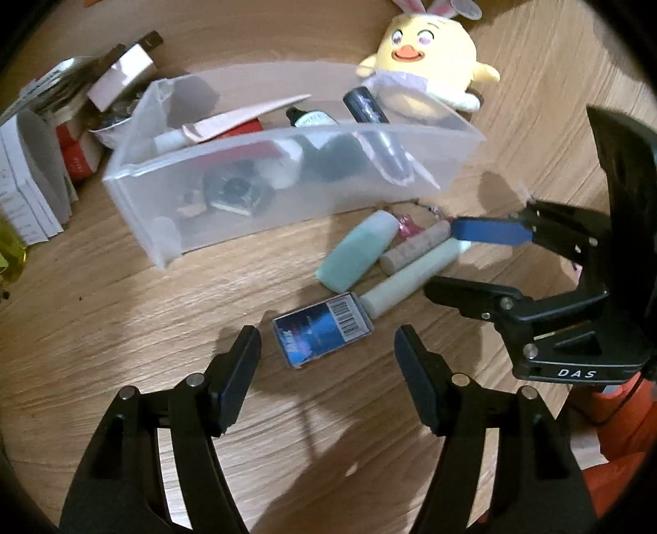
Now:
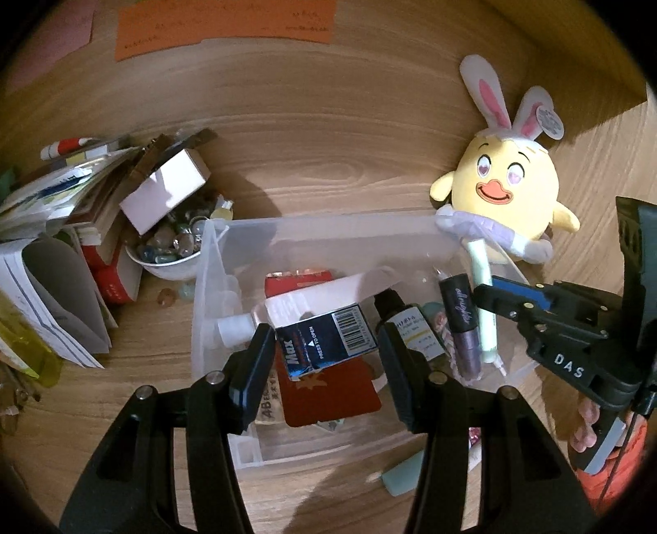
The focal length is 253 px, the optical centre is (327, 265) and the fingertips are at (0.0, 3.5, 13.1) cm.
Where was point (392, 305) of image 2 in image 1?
[299, 114]
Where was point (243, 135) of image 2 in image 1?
[184, 37]
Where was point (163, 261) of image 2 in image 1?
[117, 122]
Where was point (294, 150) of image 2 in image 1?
[225, 43]
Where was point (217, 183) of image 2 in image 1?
[164, 74]
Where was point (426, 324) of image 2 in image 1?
[331, 120]
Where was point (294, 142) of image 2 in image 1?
[225, 37]
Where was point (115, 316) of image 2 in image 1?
[77, 191]
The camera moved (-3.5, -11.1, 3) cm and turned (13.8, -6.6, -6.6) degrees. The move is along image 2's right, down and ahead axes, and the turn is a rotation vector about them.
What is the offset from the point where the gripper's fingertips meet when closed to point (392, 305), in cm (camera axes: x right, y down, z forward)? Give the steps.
Same point in image 1: (299, 114)
Lens distortion: too large to triangulate
Estimated depth ≈ 18.4 cm
Right of the camera ≈ 4.9 cm
Down from the camera ≈ 3.0 cm
From the fingertips = (right, down, depth) - fingertips = (4.9, 3.0, 18.4) - (0.0, 3.5, 13.1) = (4.9, -0.5, 5.3) cm
Is that point where the fingertips would close? no
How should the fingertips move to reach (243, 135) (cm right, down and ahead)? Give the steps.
Same point in image 1: (184, 37)
Lens distortion: too large to triangulate
Estimated depth ≈ 21.7 cm
Right of the camera ≈ -8.3 cm
Down from the camera ≈ -12.9 cm
From the fingertips = (right, down, depth) - fingertips = (-8.3, -12.9, 21.7) - (0.0, 3.5, 13.1) = (-8.3, -16.4, 8.6) cm
Is that point where the fingertips would close? no
